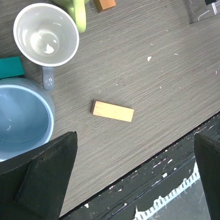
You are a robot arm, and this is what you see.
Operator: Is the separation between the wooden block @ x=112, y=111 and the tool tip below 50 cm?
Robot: Yes
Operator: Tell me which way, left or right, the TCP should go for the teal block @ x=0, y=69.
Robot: Left
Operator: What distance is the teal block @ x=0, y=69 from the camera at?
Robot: About 25.9 cm
